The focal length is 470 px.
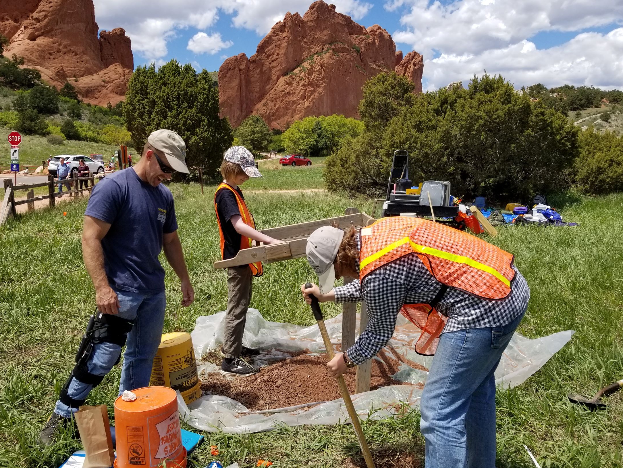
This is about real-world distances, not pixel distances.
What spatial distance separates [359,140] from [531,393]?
44.6 ft

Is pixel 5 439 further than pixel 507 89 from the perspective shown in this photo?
No

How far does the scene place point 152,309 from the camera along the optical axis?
9.06ft

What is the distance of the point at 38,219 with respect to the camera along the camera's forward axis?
9769 mm

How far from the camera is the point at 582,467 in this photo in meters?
2.51

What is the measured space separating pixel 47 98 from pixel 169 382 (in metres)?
59.5

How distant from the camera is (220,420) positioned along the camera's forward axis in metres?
2.99

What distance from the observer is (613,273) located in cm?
553

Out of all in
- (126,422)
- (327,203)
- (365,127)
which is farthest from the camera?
(365,127)

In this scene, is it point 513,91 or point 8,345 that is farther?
point 513,91

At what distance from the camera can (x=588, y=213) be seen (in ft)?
37.7

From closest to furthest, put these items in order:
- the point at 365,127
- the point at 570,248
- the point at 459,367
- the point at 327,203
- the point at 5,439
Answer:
the point at 459,367 → the point at 5,439 → the point at 570,248 → the point at 327,203 → the point at 365,127

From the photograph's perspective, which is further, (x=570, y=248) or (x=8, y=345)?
(x=570, y=248)

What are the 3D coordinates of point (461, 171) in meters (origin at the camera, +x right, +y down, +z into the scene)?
(4.38, -1.83, 13.86)

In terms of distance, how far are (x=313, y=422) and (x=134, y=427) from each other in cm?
113

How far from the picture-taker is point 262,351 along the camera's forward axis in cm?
424

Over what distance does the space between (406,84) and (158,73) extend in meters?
12.5

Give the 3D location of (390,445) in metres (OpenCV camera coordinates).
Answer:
(0.46, 1.24, 2.74)

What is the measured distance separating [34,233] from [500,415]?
8523 millimetres

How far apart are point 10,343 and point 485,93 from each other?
13.3 meters

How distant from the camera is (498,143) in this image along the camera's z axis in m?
13.1

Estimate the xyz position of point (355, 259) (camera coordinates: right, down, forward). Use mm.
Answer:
(196, 113, 2096)

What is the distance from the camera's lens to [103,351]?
2.58 meters
